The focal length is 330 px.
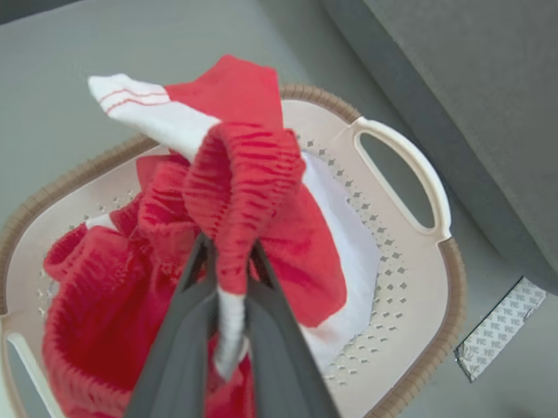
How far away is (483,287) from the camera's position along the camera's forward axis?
0.479m

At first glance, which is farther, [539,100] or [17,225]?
[539,100]

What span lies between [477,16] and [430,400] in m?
0.401

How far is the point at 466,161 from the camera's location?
1.320 feet

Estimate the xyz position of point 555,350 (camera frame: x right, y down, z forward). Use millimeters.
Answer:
(366, 190, 488)

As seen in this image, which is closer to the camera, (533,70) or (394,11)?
(533,70)

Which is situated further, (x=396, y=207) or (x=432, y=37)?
(x=432, y=37)

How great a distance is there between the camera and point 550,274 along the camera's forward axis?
1.278ft

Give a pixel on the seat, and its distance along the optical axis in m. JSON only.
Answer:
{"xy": [498, 56], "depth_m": 0.319}

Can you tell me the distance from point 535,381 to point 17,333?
0.581m

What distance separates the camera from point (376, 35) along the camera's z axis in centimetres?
41.1

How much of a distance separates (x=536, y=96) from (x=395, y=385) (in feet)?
0.872

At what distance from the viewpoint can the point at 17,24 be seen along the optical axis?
0.357 m

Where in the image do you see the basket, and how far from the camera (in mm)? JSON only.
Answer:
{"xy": [403, 260], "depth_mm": 307}

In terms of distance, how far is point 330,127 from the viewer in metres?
0.294

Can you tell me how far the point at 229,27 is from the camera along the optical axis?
459 millimetres

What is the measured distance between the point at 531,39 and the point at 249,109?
287mm

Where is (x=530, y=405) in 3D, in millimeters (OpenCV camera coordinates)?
(312, 246, 450)

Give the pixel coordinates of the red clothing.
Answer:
(254, 164)

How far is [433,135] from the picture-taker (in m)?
0.426
